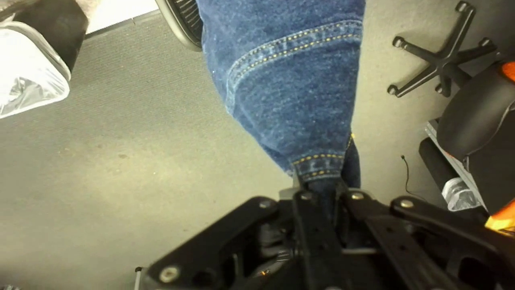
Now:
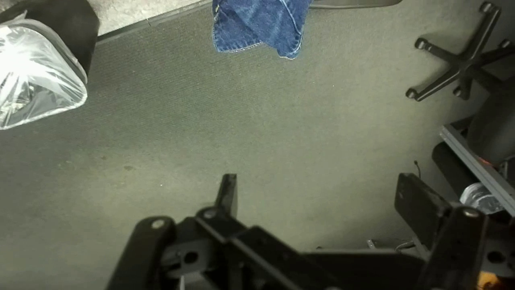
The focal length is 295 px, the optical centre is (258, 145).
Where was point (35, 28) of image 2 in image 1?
[20, 30]
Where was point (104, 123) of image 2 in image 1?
[97, 114]
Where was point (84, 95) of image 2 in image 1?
[66, 89]
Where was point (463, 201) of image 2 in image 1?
[444, 195]
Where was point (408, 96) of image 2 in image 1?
[389, 92]
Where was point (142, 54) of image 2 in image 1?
[129, 50]
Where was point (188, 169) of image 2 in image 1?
[179, 159]
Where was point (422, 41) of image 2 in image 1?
[399, 39]
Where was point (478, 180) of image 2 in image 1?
[458, 175]
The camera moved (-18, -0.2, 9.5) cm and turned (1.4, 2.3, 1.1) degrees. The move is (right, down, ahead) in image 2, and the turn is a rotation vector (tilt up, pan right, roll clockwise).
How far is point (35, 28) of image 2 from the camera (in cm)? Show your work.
In image 1: (20, 30)
Lens distortion: small
With the camera's turn undone = (20, 30) rotated by (-1.4, -2.3, -1.1) degrees = (0, 39)
Disparity in x = 0 - 35 = -35 px
Pixels from centre = 0 - 258 = -258 px
Depth = (focal length · move right - pixels from centre · move ahead) / disparity = (295 · (-18) - (-258) · 9.5) / (-35) = (-5310 - (-2451)) / (-35) = -2859 / (-35) = 81.7 cm
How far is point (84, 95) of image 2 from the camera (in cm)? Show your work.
In image 1: (66, 89)
Lens distortion: small
With the camera's turn undone = (66, 89) rotated by (-1.4, -2.3, -1.1) degrees = (49, 99)
Disparity in x = 49 - 84 = -35 px
Pixels from centre = 49 - 258 = -209 px
Depth = (focal length · move right - pixels from centre · move ahead) / disparity = (295 · (-18) - (-209) · 9.5) / (-35) = (-5310 - (-1985.5)) / (-35) = -3324.5 / (-35) = 95.0 cm
